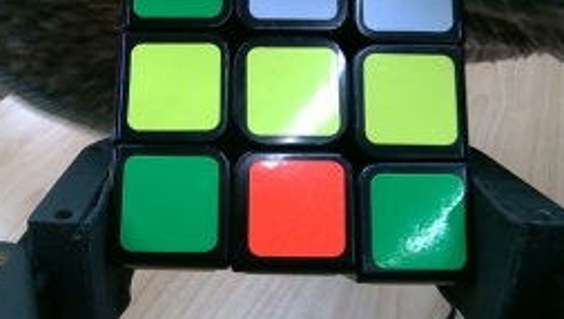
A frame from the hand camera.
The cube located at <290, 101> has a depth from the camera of 85 mm.
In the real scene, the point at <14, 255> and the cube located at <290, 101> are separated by 51 mm, point to point.
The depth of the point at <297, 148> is 85 mm.
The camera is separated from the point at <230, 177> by 84 mm.
